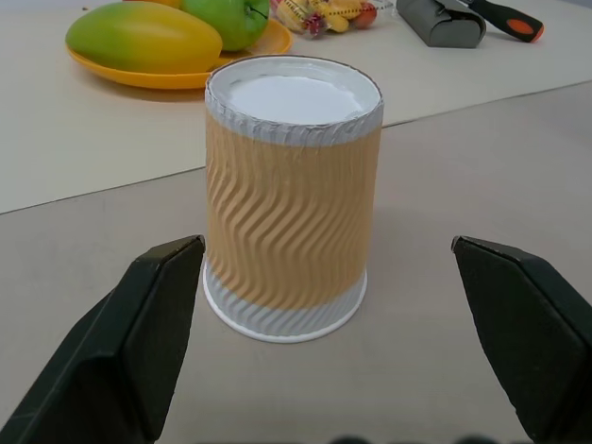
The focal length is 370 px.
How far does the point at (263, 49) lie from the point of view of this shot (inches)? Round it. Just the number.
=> 14
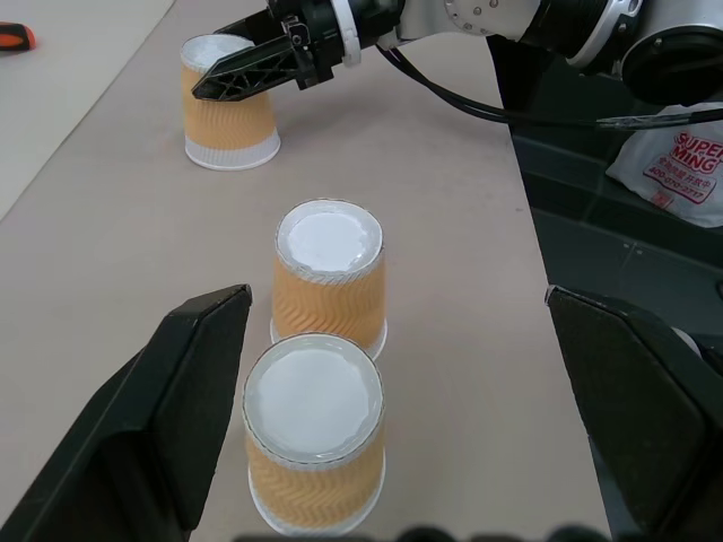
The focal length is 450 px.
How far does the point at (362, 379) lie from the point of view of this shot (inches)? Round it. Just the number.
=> 7
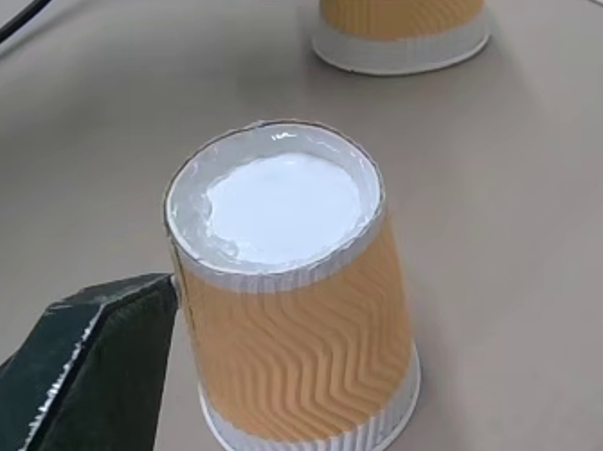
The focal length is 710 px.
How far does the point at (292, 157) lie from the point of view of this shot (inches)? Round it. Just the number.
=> 8
